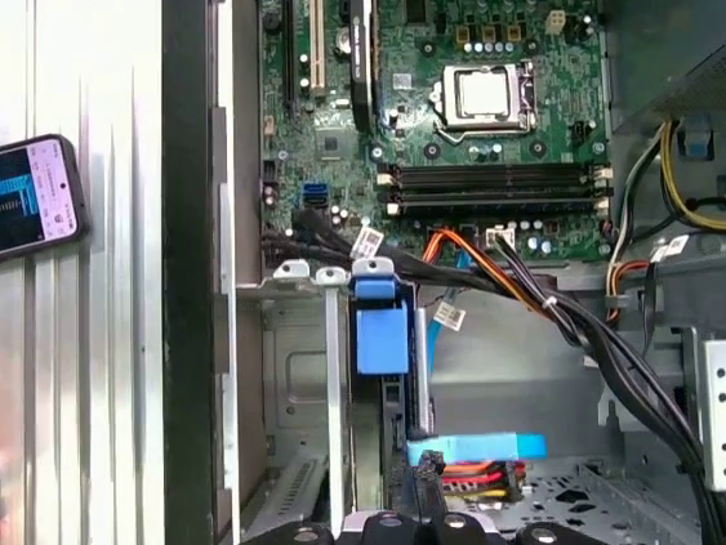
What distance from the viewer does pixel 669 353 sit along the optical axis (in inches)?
13.70

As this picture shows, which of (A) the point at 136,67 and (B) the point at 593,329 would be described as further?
(A) the point at 136,67

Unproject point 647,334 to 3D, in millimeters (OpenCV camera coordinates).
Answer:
(159, 35, 277)

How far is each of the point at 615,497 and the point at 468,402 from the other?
109 millimetres

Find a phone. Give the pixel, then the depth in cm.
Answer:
[21,196], 36.9 cm

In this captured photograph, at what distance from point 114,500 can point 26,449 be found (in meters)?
0.074

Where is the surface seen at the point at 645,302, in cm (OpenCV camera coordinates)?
(16.2, 1.7, 28.5)

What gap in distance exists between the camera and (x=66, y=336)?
373 millimetres

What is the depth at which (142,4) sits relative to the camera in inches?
15.47

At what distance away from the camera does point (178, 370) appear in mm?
194

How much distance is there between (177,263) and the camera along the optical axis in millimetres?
198

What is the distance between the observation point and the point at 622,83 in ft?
1.154

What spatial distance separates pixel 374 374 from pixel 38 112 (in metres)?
0.343

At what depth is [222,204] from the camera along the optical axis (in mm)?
206

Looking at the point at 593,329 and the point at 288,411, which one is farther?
the point at 288,411

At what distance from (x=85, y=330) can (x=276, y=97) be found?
0.712 feet

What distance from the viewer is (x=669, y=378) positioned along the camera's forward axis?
346 millimetres
